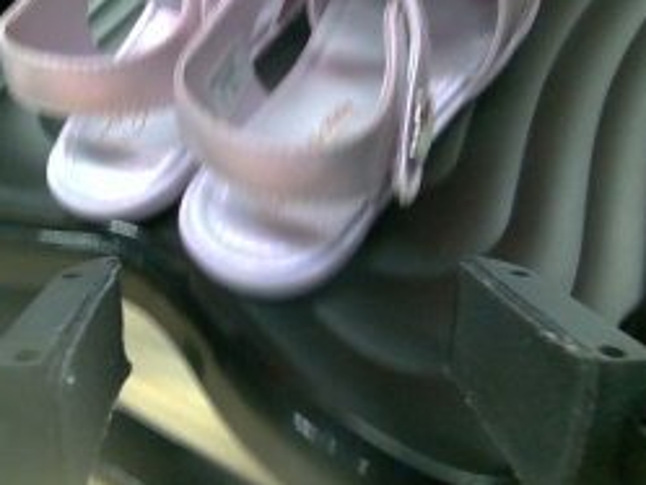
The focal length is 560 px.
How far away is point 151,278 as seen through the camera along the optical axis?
0.521 feet

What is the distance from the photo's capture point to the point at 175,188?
0.552ft

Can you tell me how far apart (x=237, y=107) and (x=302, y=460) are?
4.00 inches

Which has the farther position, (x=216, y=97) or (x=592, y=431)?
(x=216, y=97)

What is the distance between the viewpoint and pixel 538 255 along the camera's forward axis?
0.549 feet

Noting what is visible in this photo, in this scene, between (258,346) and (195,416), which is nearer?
(258,346)

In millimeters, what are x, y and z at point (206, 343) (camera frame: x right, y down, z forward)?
(-31, 27, 145)

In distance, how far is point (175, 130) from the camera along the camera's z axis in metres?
0.177

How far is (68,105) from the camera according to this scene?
5.62 inches

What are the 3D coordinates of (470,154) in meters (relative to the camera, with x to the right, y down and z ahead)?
(0.047, -0.028, 0.192)

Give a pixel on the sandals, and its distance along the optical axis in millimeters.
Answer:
(118, 146), 175 millimeters

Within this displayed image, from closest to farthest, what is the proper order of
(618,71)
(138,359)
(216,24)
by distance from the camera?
(216,24) < (618,71) < (138,359)

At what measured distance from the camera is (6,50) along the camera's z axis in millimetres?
142

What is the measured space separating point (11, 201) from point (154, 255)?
60 mm

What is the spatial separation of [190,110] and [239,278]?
46 mm

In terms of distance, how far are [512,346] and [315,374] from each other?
2.34 inches

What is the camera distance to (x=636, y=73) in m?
0.203

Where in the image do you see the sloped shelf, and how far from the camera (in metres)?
[546, 172], 0.186 metres

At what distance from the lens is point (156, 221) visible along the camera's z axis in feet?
0.543
